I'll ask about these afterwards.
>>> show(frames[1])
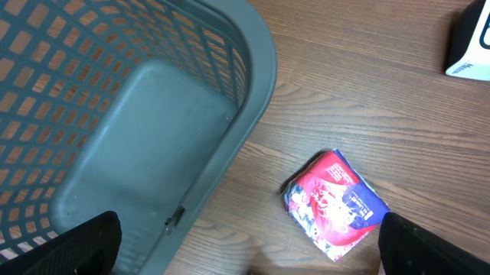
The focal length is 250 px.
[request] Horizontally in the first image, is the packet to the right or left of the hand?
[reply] right
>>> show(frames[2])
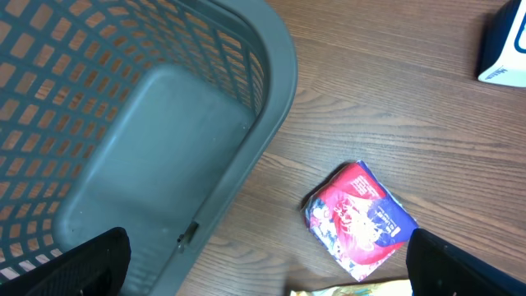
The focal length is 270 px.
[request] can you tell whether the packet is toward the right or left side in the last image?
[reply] right
